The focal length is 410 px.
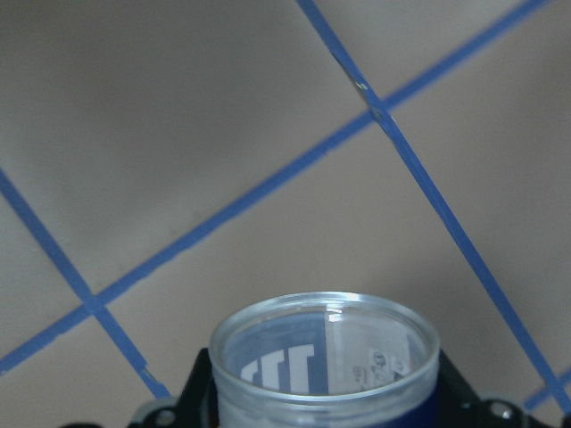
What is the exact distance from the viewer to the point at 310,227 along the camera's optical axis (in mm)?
292

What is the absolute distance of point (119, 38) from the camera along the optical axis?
27.5 cm

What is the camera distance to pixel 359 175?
0.293m

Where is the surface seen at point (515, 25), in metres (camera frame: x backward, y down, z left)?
(-0.297, -0.137, -0.165)

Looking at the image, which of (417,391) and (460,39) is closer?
(417,391)

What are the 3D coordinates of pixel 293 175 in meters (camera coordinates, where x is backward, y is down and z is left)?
(-0.289, -0.028, -0.005)

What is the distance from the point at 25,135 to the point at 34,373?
0.161 metres

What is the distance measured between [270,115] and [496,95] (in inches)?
6.45

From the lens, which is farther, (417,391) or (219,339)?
(219,339)

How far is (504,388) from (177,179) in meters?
0.285

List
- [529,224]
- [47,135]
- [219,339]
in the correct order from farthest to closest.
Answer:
[529,224], [47,135], [219,339]

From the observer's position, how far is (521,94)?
30.0 cm

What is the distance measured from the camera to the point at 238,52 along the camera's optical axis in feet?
0.926

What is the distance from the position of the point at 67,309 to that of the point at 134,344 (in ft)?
0.167

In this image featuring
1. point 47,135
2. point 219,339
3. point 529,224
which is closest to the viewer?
point 219,339

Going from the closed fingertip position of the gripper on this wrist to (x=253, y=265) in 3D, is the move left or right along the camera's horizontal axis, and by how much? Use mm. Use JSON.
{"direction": "left", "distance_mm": 35}

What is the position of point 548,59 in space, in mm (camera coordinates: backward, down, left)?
(-300, -114, -191)

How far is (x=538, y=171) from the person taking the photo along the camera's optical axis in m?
0.304

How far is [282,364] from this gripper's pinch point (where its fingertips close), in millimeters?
16

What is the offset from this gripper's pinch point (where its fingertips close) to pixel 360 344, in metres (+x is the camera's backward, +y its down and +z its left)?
(-0.009, -0.005, -0.018)

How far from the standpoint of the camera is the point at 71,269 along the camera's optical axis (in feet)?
0.919

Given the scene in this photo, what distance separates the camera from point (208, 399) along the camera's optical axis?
0.125 metres

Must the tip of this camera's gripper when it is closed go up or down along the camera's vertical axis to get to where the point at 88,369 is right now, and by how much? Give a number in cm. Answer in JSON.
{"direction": "down", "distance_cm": 4.8}

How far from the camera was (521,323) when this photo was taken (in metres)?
0.308

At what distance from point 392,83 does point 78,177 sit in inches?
8.84

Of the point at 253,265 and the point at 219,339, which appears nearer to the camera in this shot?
the point at 219,339

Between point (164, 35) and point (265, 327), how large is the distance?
21.2cm
